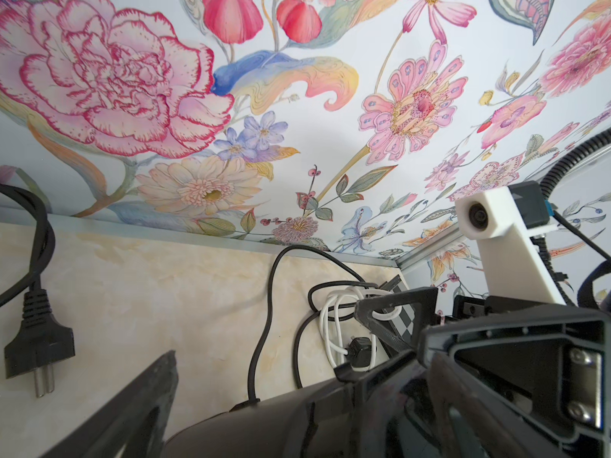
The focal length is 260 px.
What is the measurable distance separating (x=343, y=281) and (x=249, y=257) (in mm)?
201

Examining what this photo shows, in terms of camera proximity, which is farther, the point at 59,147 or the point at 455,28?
the point at 455,28

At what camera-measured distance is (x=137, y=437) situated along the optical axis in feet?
0.256

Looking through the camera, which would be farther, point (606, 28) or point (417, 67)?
point (606, 28)

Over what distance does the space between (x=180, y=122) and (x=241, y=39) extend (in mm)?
91

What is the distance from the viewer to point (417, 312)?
0.712 ft

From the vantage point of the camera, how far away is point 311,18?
0.203 m

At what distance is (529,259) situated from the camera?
0.162 metres

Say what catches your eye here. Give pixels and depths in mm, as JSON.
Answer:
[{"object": "black plug", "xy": [38, 345], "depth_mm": 186}]

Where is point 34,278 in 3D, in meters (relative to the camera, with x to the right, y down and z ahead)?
(-0.211, 0.036, 0.199)

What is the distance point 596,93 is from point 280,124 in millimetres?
527

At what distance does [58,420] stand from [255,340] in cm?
18.4

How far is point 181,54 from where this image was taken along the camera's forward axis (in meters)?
0.196

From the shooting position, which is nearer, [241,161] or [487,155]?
[241,161]

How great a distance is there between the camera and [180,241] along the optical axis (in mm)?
347

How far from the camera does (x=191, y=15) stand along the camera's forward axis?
0.179m

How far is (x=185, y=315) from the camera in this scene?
29.2 centimetres

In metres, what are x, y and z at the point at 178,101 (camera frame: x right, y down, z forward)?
(-0.112, -0.105, 0.223)
